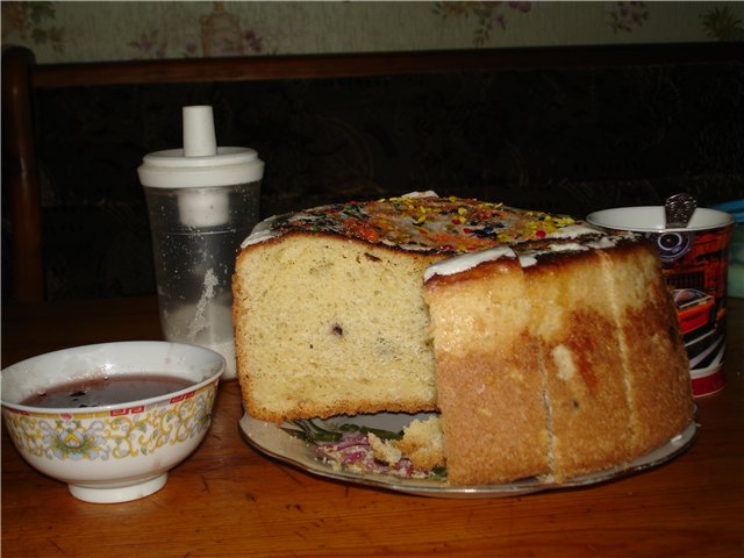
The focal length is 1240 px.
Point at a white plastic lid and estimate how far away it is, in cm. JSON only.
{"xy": [200, 158], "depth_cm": 77.3}
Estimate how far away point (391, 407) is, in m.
0.758
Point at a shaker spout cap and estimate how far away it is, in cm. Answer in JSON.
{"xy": [199, 131], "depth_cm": 78.5}
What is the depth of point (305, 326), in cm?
75.4
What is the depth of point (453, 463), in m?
0.625
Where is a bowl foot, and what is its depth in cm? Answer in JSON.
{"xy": [117, 491], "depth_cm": 62.7}
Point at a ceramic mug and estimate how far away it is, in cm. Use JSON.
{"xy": [689, 280], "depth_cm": 70.2}
